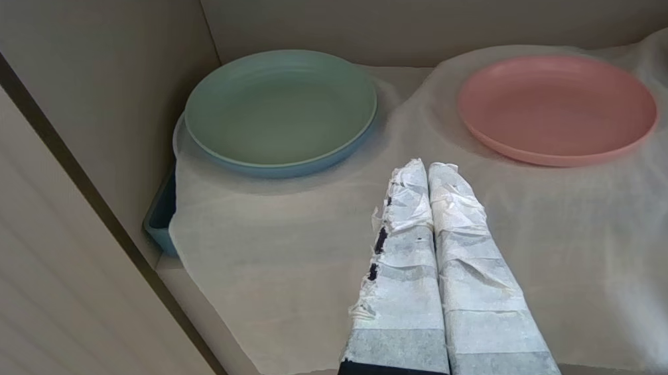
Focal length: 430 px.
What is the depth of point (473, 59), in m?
0.548
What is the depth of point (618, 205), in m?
0.407
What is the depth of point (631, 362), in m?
0.517
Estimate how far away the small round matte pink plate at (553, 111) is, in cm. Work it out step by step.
True span: about 19.9 cm
Edge pixels: (459, 111), (656, 111)
Apparent span = 656 - 459 = 197 px
Depth = focal length * true span / apparent span = 430 * 19.9 / 197 = 43.4 cm
